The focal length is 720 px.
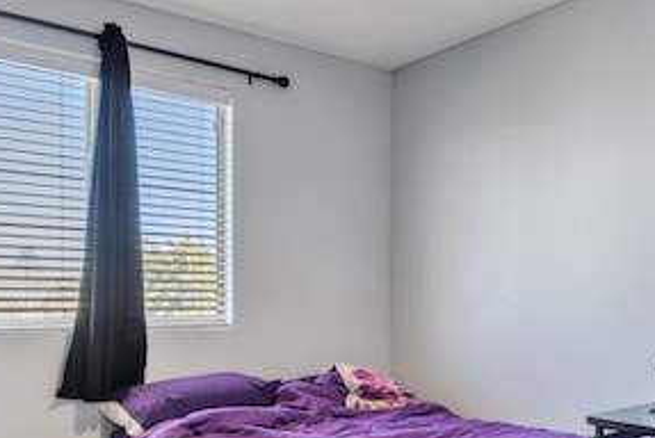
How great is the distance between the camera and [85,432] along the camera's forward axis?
137 inches

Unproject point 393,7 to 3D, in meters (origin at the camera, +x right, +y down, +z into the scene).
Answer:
(0.34, -1.02, 3.65)

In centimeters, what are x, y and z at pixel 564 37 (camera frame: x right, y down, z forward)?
(114, -86, 343)

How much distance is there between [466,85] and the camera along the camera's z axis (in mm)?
4008

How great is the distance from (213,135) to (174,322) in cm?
100

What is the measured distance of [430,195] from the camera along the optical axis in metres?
4.22

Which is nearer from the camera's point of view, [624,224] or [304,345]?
[624,224]

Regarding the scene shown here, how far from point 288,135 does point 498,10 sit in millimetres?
1332

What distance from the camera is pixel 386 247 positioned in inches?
177

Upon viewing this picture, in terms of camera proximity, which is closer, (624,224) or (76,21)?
(624,224)

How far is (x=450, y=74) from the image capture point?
13.6ft

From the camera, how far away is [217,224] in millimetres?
3975

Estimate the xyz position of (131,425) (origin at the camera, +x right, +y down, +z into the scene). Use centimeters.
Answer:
(-84, 91, 326)

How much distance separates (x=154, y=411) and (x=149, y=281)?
0.71m

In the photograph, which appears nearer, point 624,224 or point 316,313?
point 624,224

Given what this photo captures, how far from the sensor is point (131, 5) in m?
3.81

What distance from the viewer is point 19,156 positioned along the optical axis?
350 centimetres

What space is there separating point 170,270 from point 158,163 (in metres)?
0.53

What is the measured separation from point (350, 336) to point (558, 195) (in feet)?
5.09

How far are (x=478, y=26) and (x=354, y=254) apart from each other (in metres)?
1.47

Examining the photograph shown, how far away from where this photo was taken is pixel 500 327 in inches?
144
